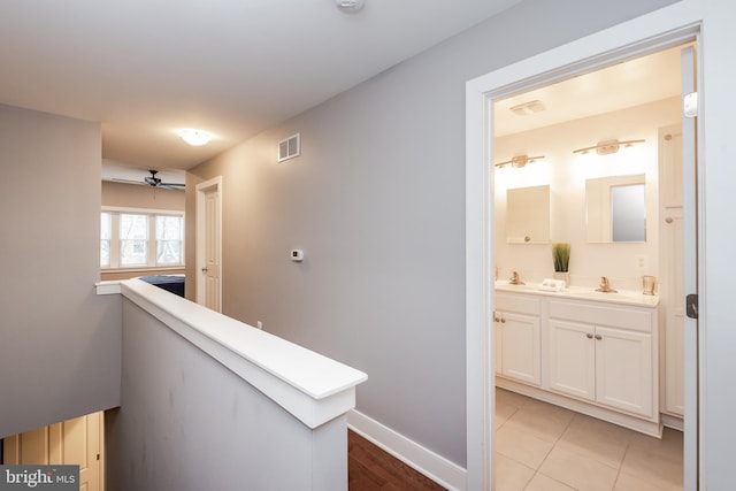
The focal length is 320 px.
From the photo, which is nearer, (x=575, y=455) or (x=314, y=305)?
(x=575, y=455)

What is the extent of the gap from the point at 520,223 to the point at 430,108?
1835 mm

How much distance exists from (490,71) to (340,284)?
164cm

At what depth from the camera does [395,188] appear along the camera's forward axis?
202 cm

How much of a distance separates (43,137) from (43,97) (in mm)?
482

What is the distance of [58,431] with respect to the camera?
4238 mm

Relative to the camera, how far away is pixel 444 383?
1.76m

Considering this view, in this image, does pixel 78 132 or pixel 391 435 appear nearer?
pixel 391 435

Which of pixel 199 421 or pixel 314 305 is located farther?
pixel 314 305

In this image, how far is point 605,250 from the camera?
8.88ft

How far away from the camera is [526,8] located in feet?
4.76

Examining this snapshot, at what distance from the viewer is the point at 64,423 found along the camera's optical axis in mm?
4324

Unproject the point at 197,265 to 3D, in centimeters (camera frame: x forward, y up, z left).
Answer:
(451, -27, 239)

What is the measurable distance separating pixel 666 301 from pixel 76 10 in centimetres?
385

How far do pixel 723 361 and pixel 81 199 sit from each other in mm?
4262

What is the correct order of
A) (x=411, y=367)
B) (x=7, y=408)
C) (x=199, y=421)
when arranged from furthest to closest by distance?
(x=7, y=408) > (x=411, y=367) > (x=199, y=421)

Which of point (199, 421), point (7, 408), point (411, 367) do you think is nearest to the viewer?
point (199, 421)

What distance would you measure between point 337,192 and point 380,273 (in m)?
0.74

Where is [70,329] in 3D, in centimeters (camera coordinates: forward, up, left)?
(287, -75, 265)

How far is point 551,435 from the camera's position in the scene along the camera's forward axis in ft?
7.23

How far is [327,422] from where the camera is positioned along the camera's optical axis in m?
0.86

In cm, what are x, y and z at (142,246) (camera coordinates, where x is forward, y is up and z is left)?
(692, -2, 486)

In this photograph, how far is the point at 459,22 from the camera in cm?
162
